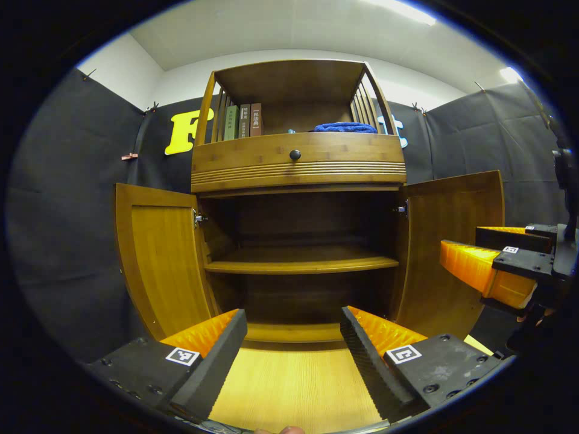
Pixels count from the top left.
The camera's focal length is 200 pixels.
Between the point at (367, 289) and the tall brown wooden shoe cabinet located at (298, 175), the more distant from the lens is the point at (367, 289).
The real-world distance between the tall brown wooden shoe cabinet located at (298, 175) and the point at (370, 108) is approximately 47.0 cm.
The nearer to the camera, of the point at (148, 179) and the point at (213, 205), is the point at (213, 205).
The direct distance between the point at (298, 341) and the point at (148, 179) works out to 115.0 cm.
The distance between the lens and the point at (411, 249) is 38.7 cm.
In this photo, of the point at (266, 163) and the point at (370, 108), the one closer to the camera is the point at (266, 163).
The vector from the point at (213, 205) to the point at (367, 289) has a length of 71.0 cm.
